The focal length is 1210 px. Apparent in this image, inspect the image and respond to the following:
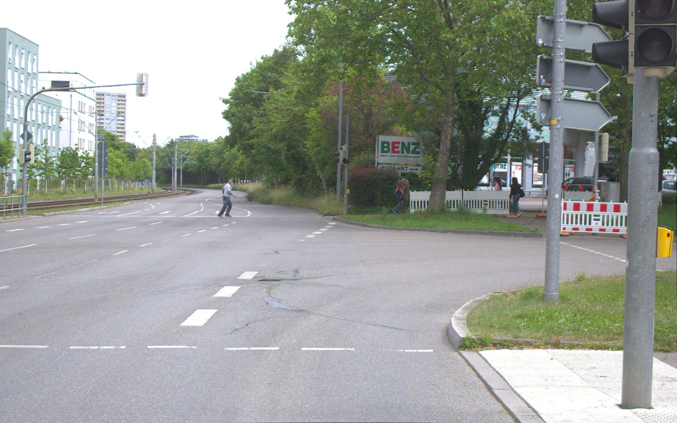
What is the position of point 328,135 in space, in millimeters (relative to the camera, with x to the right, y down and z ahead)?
(-383, -3557, 60086)

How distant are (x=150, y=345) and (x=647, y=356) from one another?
14.9 ft

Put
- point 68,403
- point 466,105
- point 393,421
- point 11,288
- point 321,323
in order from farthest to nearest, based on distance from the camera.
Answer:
point 466,105
point 11,288
point 321,323
point 68,403
point 393,421

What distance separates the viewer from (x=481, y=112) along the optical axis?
178ft

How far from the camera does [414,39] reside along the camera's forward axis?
44719mm

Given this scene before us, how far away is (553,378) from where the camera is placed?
9.48m

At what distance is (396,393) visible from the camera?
358 inches

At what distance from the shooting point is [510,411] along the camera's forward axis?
8.24 metres

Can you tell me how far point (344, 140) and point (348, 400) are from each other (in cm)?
5121

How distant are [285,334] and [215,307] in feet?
8.13

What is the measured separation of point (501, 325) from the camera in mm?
11982

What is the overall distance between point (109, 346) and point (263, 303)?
3.87 metres

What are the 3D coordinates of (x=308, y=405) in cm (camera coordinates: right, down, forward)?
(-20, 138, 844)

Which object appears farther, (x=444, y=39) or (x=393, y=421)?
(x=444, y=39)

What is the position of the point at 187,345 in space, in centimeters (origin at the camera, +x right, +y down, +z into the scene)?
(-138, 128, 1122)

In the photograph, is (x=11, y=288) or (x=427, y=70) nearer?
(x=11, y=288)

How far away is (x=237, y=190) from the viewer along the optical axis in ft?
170

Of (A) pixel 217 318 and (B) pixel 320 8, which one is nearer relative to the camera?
(A) pixel 217 318

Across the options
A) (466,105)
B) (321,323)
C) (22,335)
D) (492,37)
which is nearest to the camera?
(22,335)

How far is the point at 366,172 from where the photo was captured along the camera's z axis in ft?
176

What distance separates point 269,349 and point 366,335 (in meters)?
1.44

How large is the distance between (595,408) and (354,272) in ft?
40.7

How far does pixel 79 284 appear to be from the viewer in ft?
57.7
